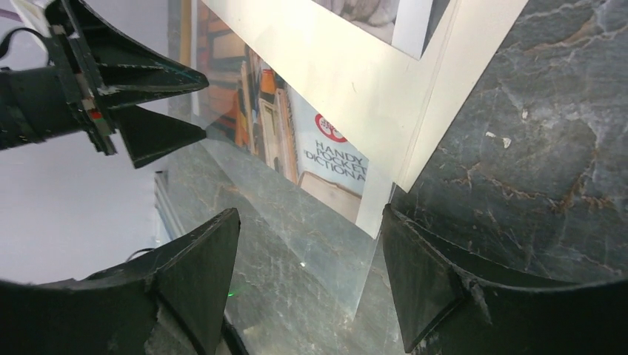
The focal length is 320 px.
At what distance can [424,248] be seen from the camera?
0.307 ft

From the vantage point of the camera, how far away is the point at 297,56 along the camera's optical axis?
0.195m

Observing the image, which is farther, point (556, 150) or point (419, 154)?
point (419, 154)

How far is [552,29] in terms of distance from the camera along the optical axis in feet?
0.308

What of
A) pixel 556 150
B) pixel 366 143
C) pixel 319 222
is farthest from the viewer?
pixel 319 222

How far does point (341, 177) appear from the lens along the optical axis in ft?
0.577

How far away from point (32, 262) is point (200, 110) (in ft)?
1.530

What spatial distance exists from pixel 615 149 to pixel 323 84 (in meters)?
0.127

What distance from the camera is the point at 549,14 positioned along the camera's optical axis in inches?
3.71

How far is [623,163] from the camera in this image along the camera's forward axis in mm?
85

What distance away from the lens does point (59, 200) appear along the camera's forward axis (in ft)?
1.738

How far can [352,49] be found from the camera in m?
0.157

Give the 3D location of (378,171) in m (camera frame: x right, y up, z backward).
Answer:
(0.032, 0.004, -0.154)

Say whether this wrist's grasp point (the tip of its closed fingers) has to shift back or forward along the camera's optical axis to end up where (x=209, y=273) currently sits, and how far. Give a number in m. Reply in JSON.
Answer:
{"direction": "back", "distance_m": 0.046}

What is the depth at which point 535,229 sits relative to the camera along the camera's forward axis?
0.340 feet

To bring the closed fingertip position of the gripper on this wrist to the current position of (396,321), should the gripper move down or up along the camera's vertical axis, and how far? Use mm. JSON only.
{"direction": "down", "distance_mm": 54}

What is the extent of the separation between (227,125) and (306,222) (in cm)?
13.6

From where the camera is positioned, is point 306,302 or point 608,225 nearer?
point 608,225

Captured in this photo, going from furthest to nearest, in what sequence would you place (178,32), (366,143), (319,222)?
1. (178,32)
2. (319,222)
3. (366,143)

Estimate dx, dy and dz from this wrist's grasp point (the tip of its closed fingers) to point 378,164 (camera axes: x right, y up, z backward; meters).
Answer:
(0.033, 0.024, -0.004)

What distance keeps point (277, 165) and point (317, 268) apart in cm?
7.6

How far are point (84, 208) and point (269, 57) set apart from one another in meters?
0.521

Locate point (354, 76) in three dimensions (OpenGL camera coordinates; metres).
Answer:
(0.021, 0.051, -0.158)

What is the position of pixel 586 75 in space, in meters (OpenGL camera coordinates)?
(0.077, 0.029, -0.089)

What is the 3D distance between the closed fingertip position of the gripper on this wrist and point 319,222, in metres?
0.051

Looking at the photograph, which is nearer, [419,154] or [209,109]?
[419,154]

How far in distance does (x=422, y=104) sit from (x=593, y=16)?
5.6cm
